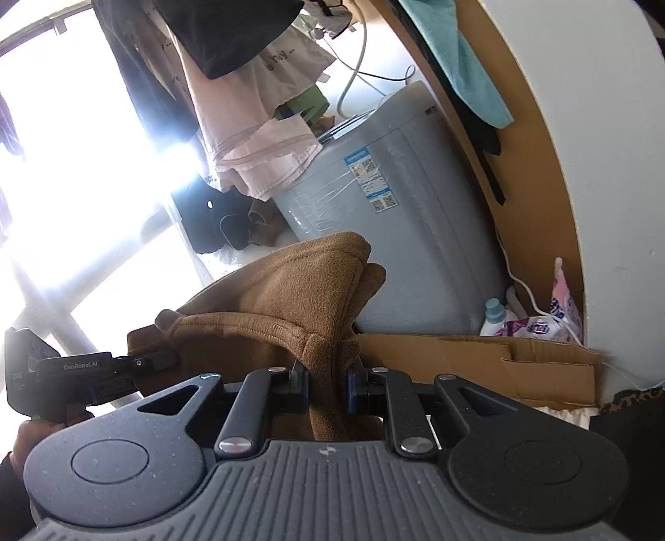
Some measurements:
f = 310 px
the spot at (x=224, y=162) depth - 643 mm
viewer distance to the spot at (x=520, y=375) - 597 mm
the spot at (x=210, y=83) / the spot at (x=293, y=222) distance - 476 mm
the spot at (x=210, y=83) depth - 552 mm
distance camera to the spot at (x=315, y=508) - 41 mm
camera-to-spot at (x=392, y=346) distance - 933 mm
